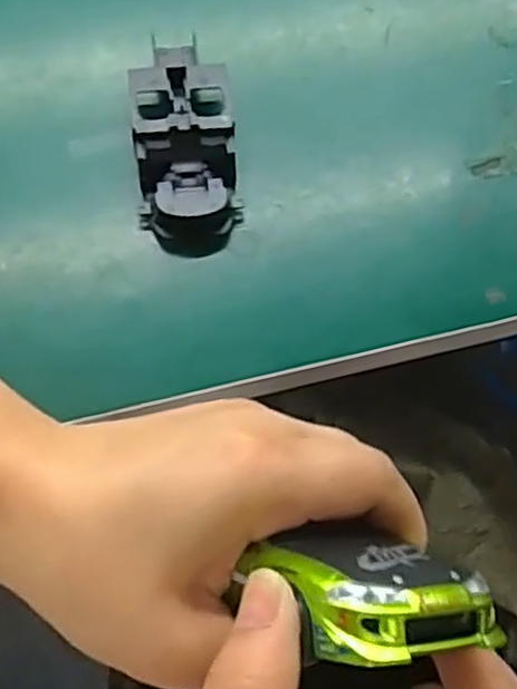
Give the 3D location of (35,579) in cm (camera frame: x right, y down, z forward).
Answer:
(-6.1, 6.5, 20.2)

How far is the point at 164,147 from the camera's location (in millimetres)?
315

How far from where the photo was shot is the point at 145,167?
0.313 m

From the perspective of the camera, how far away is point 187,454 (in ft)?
0.651

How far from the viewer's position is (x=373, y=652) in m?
0.161

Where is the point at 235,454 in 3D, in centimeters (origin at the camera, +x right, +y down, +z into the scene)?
(-0.6, 2.9, 19.5)

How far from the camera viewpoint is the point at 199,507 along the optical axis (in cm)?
19.0

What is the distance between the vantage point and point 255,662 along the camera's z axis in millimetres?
163

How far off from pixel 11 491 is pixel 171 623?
56 millimetres

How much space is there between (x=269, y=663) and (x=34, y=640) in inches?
11.46

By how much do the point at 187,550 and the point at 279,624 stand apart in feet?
0.108

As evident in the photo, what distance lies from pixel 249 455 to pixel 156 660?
5.8 cm

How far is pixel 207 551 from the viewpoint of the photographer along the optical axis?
0.190 meters

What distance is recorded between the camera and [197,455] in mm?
197

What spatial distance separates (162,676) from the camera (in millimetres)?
194

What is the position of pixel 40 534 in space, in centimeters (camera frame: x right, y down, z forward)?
(-5.8, 5.1, 19.8)
